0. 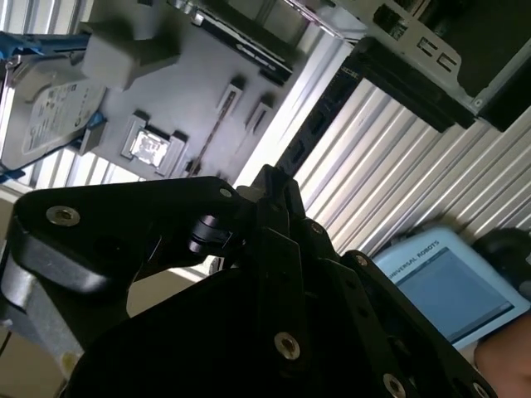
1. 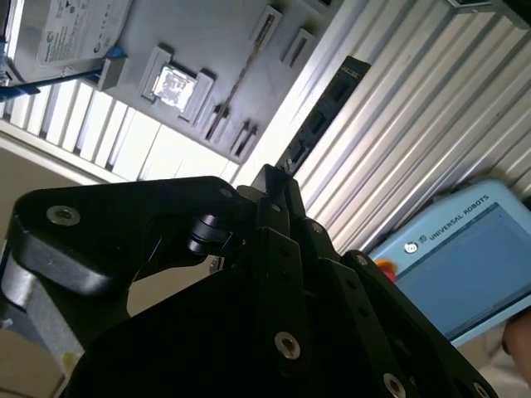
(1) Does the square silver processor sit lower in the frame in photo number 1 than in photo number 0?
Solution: no
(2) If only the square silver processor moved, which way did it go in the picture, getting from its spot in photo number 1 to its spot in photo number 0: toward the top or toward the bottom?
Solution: toward the bottom
